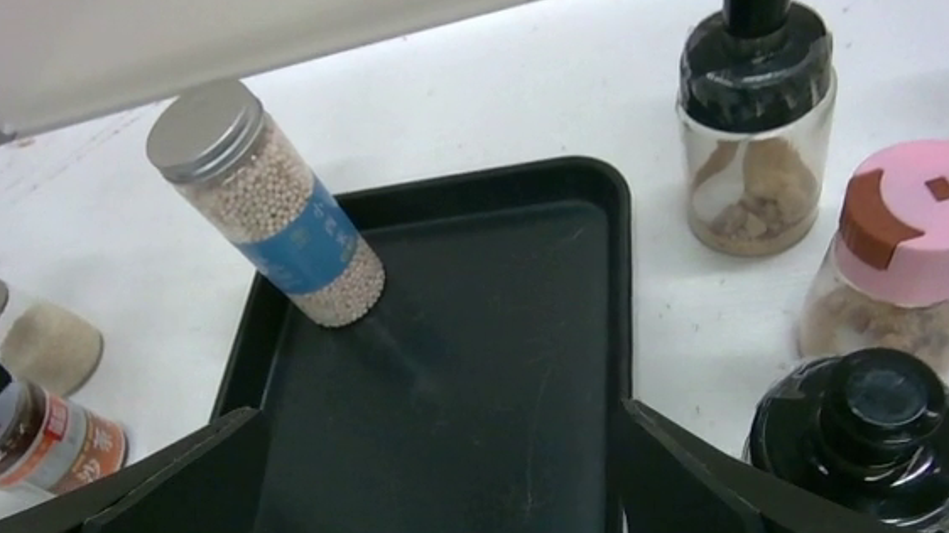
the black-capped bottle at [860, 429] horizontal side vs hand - right
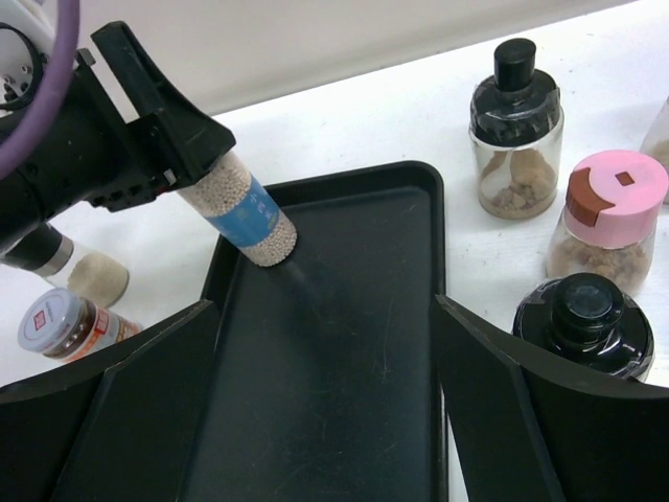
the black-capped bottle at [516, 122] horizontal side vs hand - right
